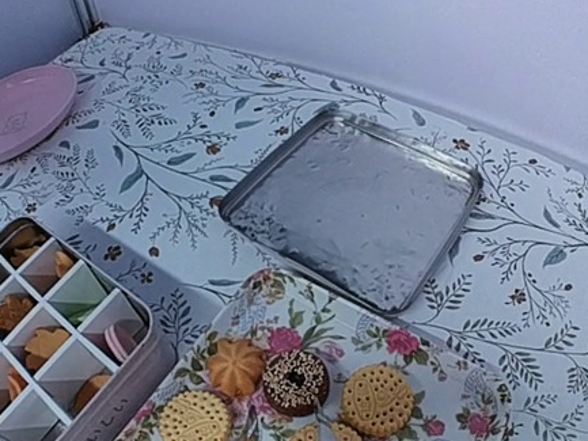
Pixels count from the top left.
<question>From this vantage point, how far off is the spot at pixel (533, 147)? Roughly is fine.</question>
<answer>46 cm</answer>
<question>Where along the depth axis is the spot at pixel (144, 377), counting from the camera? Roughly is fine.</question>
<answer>28 cm</answer>
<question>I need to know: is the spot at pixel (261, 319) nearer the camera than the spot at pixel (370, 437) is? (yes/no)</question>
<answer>No</answer>
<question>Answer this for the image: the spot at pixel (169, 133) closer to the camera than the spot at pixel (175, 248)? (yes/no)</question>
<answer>No</answer>
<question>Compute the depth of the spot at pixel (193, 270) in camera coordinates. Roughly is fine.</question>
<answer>37 cm</answer>
